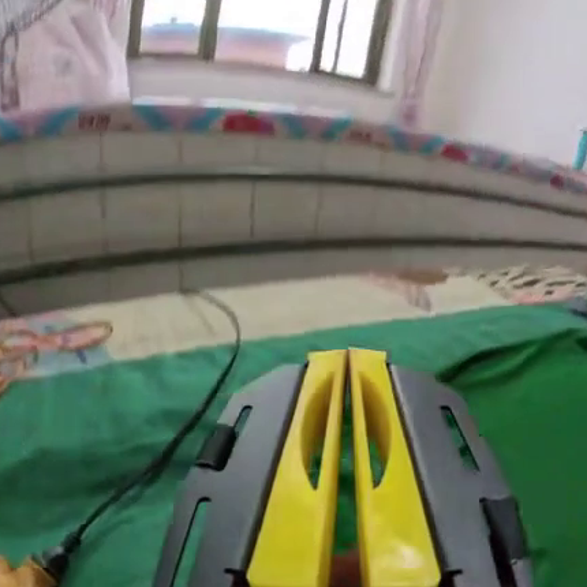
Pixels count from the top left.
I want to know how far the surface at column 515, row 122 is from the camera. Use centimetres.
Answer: ~308.2 cm
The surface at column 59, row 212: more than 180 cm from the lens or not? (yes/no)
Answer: no
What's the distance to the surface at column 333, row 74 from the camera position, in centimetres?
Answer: ~348.2 cm
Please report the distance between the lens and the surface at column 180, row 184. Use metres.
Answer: ~1.277 m
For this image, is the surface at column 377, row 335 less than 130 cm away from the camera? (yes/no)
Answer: yes
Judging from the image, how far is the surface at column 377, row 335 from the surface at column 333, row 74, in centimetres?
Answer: ~355.6 cm
